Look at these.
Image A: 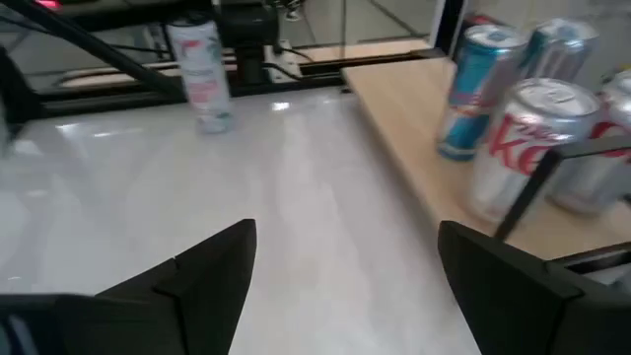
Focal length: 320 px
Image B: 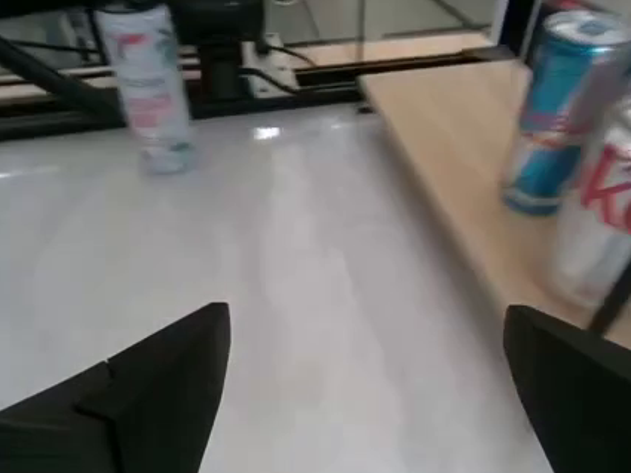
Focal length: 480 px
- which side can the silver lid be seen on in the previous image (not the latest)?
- right
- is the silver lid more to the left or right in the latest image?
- right
